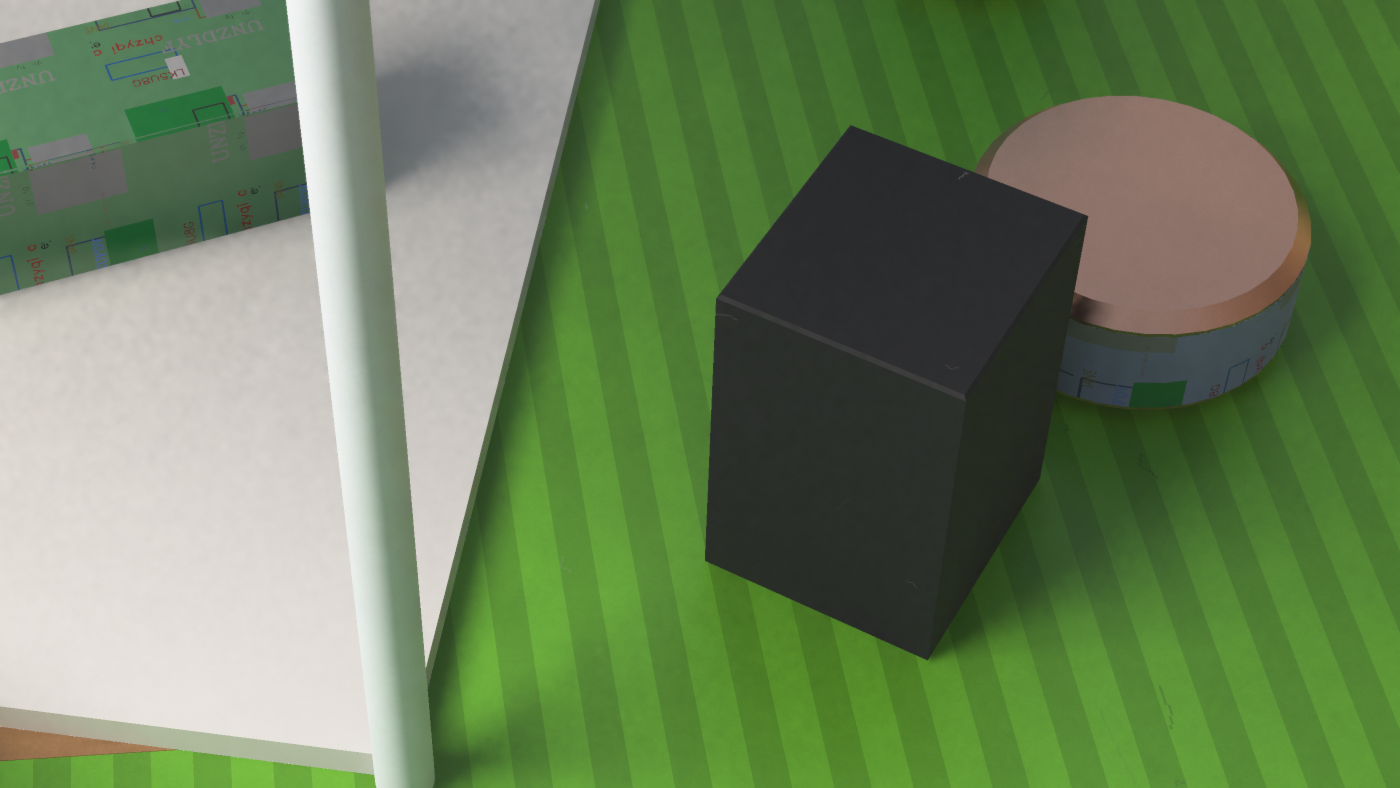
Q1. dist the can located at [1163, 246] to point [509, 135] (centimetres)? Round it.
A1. 18

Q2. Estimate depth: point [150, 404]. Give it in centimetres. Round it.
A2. 64

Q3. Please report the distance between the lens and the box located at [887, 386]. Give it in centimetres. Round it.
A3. 55

